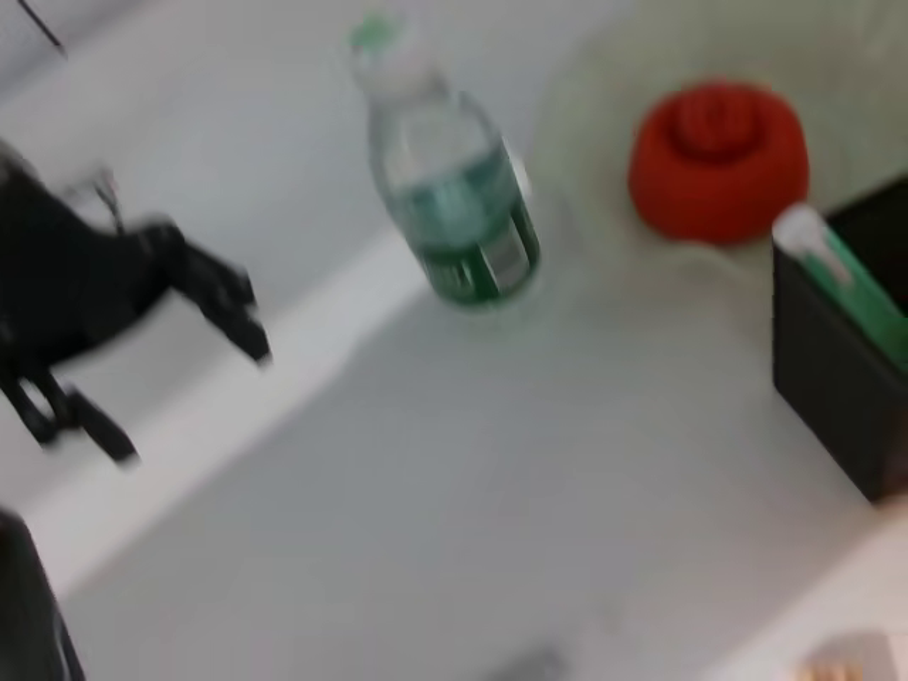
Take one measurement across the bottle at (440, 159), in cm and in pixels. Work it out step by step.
Physical size ≈ 5.7 cm
Edges: (376, 182), (502, 137)
Apparent size = sqrt((502 - 376)^2 + (182 - 137)^2) = 134 px
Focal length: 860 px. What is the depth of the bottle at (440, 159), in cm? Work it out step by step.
Depth = focal length * physical size / apparent size = 860 * 5.7 / 134 = 36.6 cm
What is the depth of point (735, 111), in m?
0.401
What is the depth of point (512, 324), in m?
0.438
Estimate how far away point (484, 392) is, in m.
0.426
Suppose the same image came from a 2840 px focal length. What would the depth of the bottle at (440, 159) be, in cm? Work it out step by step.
Depth = focal length * physical size / apparent size = 2840 * 5.7 / 134 = 120.8 cm
